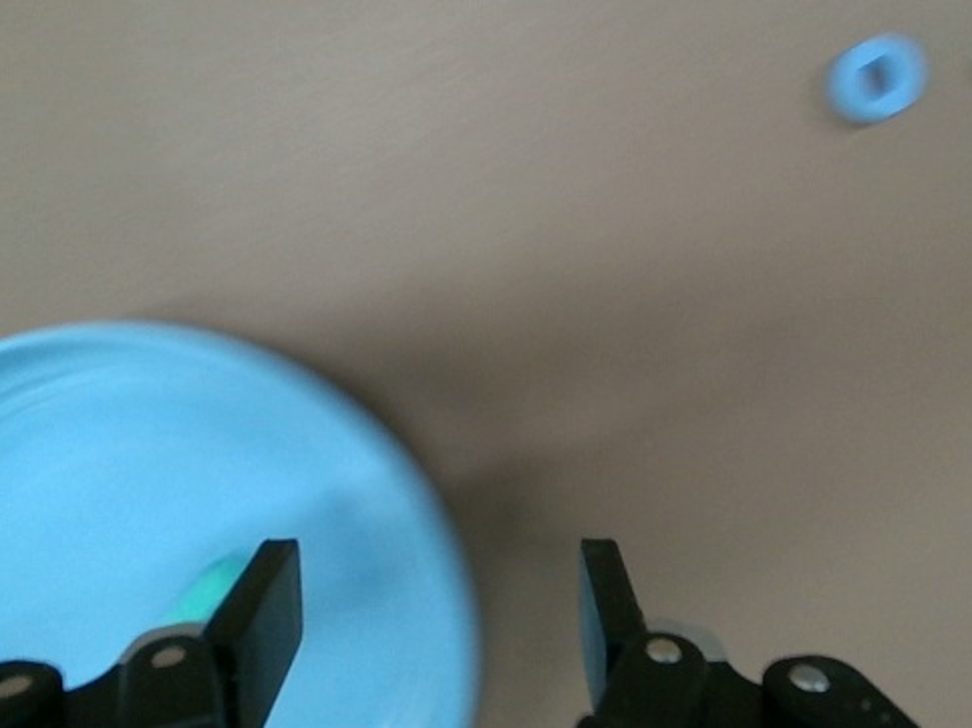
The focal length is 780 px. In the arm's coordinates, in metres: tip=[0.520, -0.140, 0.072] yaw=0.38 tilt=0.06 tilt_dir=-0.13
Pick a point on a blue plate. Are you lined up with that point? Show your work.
Blue plate: pixel (49, 493)
Where the gripper would land: (439, 452)
Offset right in the picture: about -0.116 m
Offset up in the picture: about -0.005 m
Picture right, in the arm's axes = (cos(yaw), sin(yaw)) = (cos(0.38), sin(0.38)) = (0.929, 0.371)
Picture up, in the arm's axes = (-sin(yaw), cos(yaw)) = (-0.371, 0.929)
Move = offset right * picture right + offset up * picture up = -0.116 * (0.929, 0.371) + (-0.005) * (-0.371, 0.929) = (-0.106, -0.048) m
Target = tip + move = (0.520, -0.140) + (-0.106, -0.048) = (0.414, -0.188) m
Length of the move = sqrt((-0.106)^2 + (-0.048)^2) = 0.116 m
Lined up (within 0.02 m)? 0.116 >= 0.02, so no
